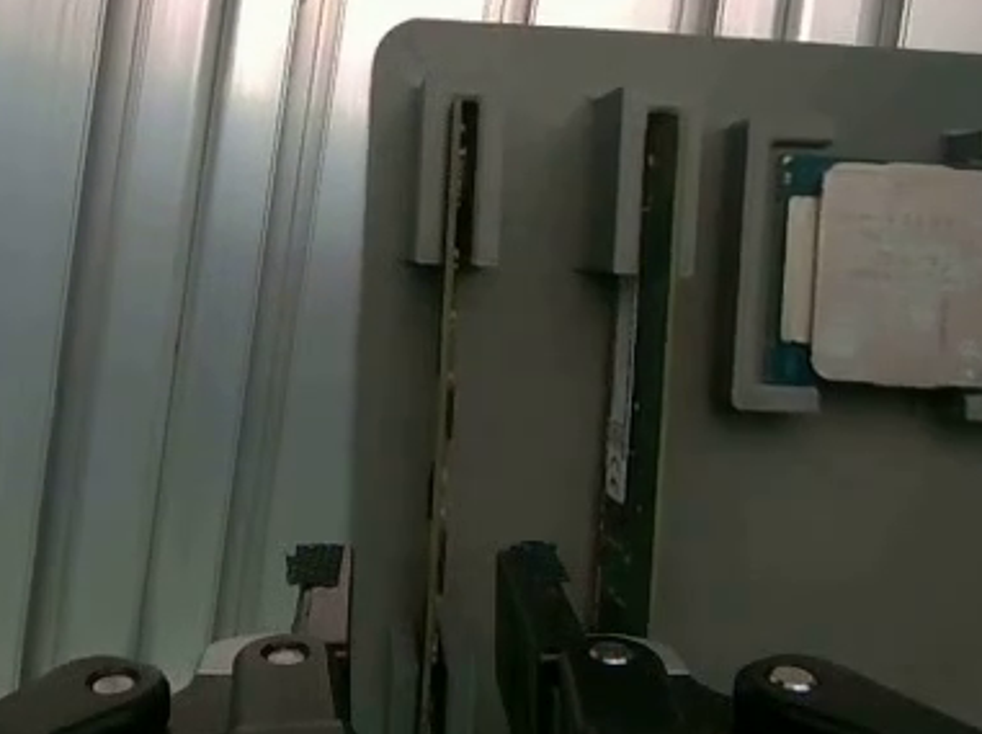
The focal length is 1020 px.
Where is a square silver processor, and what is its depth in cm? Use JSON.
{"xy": [921, 245], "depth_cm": 19.5}
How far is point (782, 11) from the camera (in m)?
0.216
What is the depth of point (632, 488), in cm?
19.0
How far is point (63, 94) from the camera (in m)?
0.211
